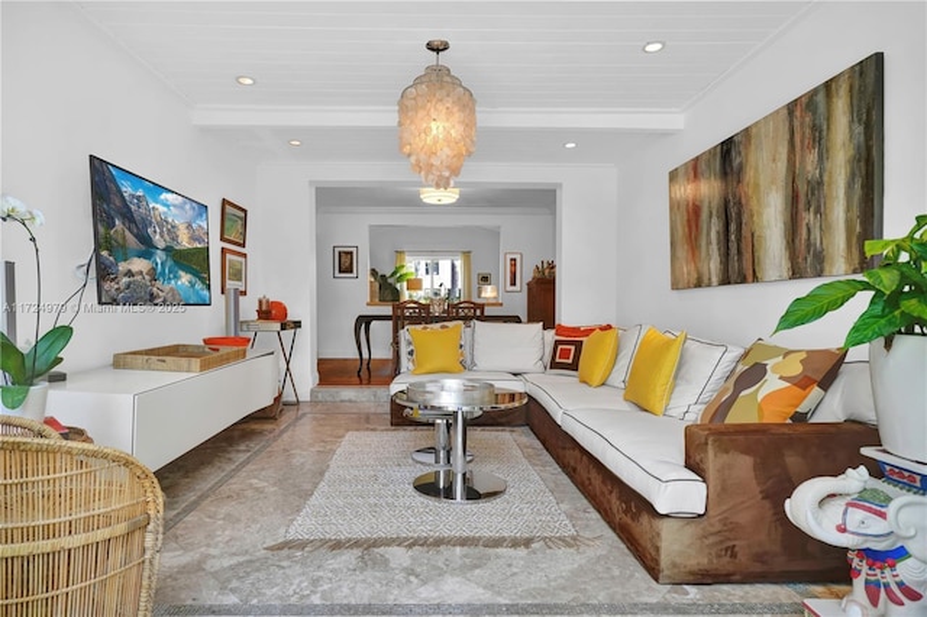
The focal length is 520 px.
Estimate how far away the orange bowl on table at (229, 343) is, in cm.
377.9
